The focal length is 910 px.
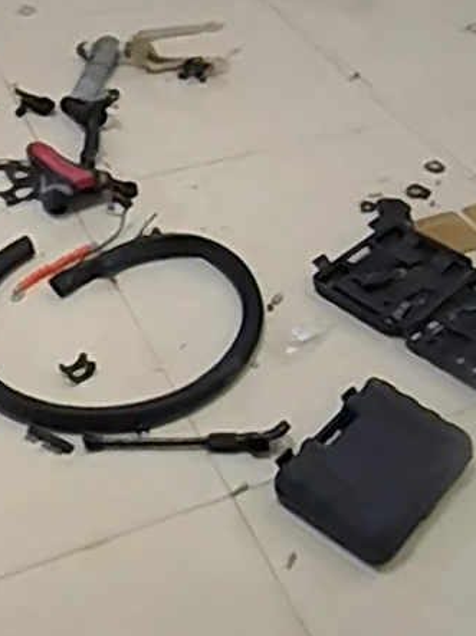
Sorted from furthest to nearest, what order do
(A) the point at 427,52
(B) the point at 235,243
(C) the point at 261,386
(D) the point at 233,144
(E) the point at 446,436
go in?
(A) the point at 427,52, (D) the point at 233,144, (B) the point at 235,243, (C) the point at 261,386, (E) the point at 446,436

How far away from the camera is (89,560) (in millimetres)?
1203

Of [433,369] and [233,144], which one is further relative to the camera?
[233,144]

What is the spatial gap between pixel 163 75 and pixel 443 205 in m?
0.749

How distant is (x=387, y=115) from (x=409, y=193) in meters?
0.292

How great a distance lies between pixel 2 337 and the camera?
1490 millimetres

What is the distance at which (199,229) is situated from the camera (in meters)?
1.692

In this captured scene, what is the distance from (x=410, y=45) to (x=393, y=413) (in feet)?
4.415

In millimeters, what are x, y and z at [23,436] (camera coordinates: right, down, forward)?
(-313, 173, 1341)

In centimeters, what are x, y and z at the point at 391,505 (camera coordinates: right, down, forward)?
(20.0, 24.4, 119.7)

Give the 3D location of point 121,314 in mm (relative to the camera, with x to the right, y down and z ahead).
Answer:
(-195, -7, 1524)

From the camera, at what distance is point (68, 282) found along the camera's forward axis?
1584 mm

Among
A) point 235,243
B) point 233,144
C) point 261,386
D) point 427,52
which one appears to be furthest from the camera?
point 427,52

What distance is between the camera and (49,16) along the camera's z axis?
7.810ft

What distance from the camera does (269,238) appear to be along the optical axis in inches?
65.35

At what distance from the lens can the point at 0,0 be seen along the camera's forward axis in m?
2.464

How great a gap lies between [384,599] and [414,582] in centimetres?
4.3

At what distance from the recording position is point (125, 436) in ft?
4.388

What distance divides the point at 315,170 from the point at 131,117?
44.8 cm

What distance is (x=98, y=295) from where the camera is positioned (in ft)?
5.131

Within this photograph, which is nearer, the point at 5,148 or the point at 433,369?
the point at 433,369

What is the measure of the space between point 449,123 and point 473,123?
0.173 ft

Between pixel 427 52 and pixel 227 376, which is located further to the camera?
pixel 427 52
